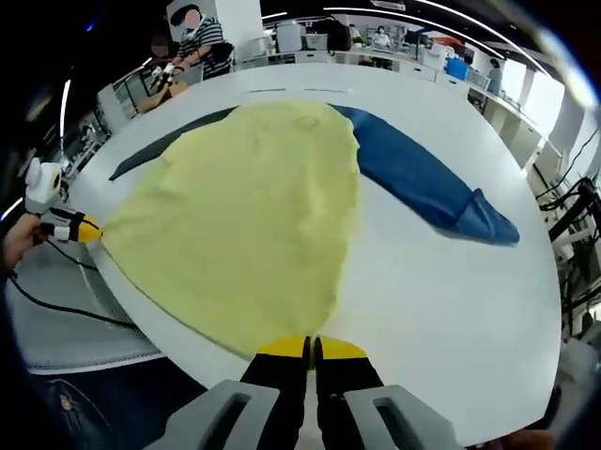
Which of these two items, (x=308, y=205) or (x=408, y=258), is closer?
(x=408, y=258)

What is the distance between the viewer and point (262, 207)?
178mm

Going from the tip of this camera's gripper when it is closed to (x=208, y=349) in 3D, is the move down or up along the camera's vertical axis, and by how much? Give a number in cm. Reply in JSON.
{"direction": "down", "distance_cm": 2.9}

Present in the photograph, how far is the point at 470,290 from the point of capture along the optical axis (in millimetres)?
124

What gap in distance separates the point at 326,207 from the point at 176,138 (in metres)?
0.398

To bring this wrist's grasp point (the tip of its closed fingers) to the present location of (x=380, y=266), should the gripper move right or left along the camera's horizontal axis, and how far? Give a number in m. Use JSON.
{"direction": "right", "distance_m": 0.044}

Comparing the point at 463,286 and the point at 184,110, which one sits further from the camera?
the point at 184,110

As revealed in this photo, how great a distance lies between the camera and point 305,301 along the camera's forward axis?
0.440 ft

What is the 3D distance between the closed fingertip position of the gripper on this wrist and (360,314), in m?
0.025

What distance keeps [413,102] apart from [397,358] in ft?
1.729

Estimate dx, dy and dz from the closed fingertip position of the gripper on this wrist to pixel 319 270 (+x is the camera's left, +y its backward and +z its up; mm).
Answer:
(3, -17, 35)

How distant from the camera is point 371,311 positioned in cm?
13.0

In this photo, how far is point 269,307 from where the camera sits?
0.438 feet

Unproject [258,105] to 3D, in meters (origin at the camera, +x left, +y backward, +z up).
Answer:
(0.089, -0.286, 0.245)

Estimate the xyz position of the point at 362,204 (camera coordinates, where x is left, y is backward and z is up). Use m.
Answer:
(-0.049, -0.173, 0.034)

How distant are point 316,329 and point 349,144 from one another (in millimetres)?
193

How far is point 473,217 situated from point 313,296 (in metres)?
0.184

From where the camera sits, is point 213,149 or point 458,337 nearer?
point 458,337

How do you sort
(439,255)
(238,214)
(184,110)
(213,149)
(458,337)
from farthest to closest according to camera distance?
1. (184,110)
2. (213,149)
3. (238,214)
4. (439,255)
5. (458,337)

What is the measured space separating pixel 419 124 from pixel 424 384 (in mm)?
392

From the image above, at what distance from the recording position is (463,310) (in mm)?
118

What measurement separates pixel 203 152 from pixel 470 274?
13.86 inches

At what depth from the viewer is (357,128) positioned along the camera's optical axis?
0.814 feet

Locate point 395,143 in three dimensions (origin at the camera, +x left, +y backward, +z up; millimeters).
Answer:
(-120, -231, 136)

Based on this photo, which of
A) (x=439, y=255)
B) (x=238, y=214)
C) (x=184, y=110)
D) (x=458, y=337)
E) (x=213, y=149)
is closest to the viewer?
(x=458, y=337)

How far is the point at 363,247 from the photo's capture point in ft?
0.504

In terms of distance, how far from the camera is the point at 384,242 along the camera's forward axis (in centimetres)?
15.4
